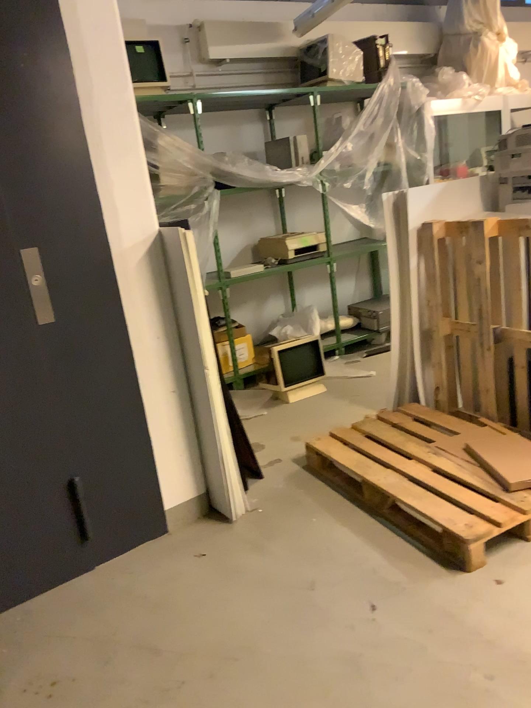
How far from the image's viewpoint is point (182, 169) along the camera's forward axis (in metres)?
4.02

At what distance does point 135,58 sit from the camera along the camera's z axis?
3998 mm

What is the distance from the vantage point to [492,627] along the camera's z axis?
6.39ft

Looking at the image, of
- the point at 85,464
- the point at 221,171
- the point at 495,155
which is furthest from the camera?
the point at 221,171

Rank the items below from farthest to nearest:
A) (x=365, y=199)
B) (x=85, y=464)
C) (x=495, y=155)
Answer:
(x=365, y=199), (x=495, y=155), (x=85, y=464)

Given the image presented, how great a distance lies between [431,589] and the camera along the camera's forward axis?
2.17m

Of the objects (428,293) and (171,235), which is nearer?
(171,235)

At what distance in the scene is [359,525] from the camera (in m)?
2.64

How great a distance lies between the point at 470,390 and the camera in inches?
131

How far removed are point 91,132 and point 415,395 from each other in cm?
236

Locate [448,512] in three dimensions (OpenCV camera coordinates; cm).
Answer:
(75, 68, 241)

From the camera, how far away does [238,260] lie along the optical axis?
478cm

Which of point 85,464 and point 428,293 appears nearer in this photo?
point 85,464

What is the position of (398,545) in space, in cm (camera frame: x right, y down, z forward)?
(56, 83, 244)

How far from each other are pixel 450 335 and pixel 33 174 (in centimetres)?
233

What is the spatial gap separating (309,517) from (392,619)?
0.77m

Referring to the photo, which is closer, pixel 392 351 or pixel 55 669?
pixel 55 669

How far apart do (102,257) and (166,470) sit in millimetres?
1033

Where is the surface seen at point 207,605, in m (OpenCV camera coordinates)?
(-0.22, 1.00, 2.28)

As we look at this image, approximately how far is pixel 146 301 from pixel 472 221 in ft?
6.31

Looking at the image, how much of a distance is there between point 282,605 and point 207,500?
83cm

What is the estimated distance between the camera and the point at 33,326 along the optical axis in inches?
91.7

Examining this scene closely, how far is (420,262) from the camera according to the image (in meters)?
3.39
